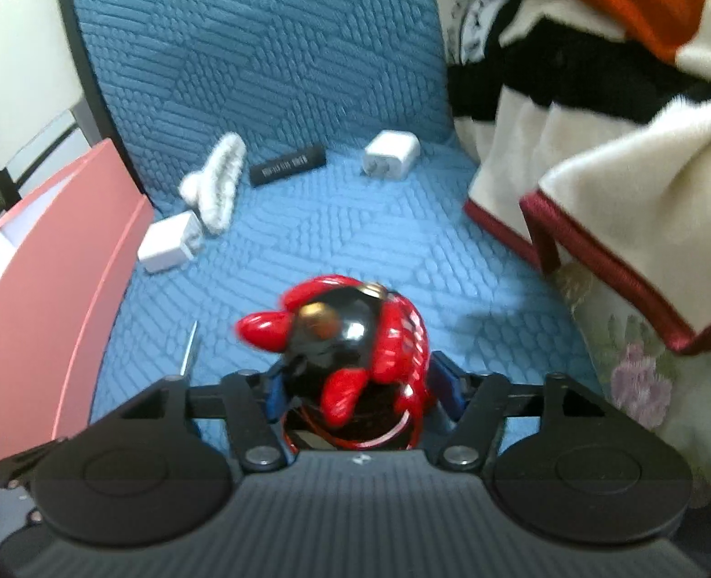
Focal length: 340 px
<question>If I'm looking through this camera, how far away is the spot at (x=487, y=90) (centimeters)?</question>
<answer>About 22.5 cm.</answer>
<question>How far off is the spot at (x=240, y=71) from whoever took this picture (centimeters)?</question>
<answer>Around 26.3 cm.</answer>
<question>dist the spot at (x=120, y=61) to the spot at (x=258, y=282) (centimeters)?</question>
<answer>Around 28.5 cm, point to point.</answer>
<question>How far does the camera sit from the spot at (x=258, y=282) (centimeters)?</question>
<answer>Its depth is about 25.9 cm.</answer>
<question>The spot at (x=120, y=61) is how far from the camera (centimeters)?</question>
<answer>The depth is 21.8 cm.</answer>
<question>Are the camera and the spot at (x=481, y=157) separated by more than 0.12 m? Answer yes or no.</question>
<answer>Yes</answer>
